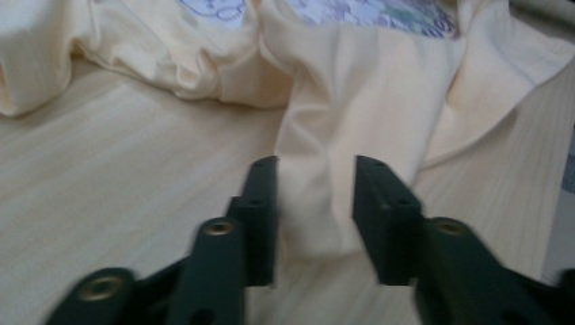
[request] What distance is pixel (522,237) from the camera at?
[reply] 15 centimetres
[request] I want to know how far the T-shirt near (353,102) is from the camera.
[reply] 14 centimetres
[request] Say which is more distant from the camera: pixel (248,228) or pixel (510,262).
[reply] pixel (510,262)
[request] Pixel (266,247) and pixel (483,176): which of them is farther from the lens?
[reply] pixel (483,176)
